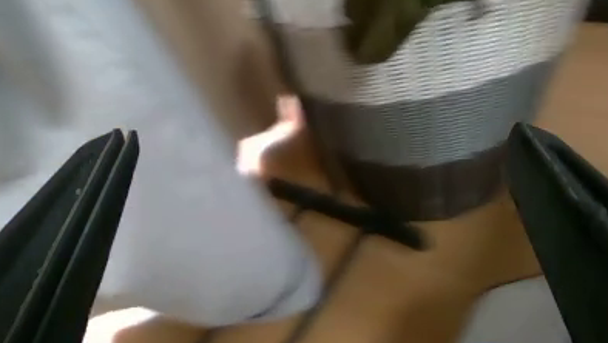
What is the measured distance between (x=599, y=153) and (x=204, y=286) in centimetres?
80.4

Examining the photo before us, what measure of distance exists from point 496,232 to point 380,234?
0.677ft

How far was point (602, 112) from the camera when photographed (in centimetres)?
103.7

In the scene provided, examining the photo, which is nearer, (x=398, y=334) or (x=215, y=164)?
(x=215, y=164)

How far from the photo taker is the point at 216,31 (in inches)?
35.99

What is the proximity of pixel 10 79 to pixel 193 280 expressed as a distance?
267 mm

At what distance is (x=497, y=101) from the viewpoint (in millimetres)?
705

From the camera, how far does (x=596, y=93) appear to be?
107.3 centimetres

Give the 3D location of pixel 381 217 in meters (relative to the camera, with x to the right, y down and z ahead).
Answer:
(0.149, 0.087, 0.972)

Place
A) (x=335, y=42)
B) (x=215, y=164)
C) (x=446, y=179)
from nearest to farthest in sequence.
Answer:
(x=215, y=164) → (x=335, y=42) → (x=446, y=179)

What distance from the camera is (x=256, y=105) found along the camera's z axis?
1056 mm

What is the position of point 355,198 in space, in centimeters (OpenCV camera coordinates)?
(10.1, 5.3, 99.8)

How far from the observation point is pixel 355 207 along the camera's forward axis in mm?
987

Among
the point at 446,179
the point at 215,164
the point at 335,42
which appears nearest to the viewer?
the point at 215,164

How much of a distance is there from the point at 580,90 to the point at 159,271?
3.221ft

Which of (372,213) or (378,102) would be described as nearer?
(378,102)

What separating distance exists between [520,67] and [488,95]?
0.174 feet

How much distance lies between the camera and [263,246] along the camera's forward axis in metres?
0.570

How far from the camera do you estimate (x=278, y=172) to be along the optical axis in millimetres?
1087

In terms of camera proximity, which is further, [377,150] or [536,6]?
[377,150]

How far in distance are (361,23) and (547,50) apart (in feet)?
0.842

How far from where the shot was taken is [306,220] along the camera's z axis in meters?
1.029

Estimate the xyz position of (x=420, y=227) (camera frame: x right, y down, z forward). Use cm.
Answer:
(22.0, 10.6, 96.2)
